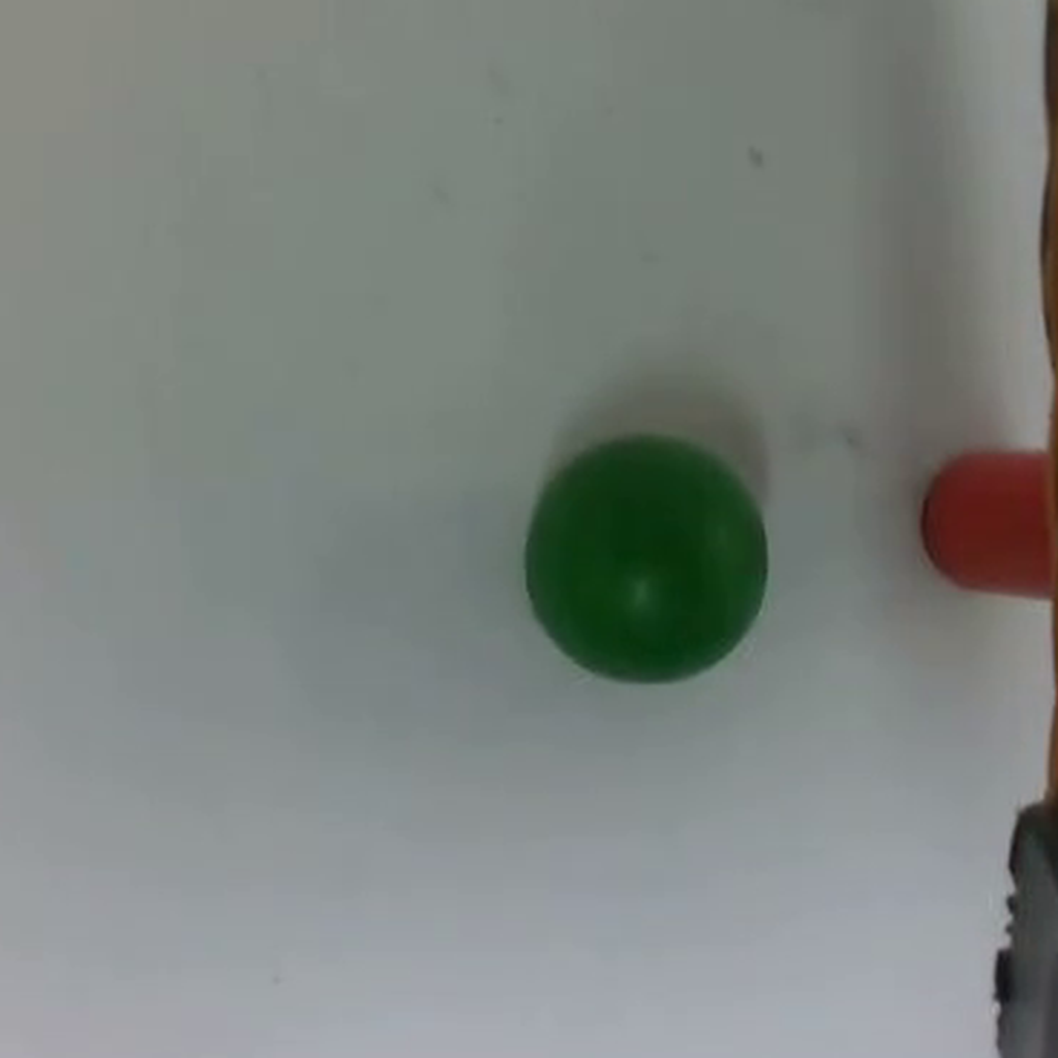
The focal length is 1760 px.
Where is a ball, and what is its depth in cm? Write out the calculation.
Location: (648, 556)
Opposite edges: (646, 435), (646, 682)
Size in the image = 682 - 435 = 247 px
Real size: about 4.3 cm
Distance = focal length * real size / size in the image = 1760 * 4.3 / 247 = 30.6 cm
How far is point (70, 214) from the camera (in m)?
0.310
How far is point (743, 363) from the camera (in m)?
0.348
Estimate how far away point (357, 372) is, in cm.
32.5
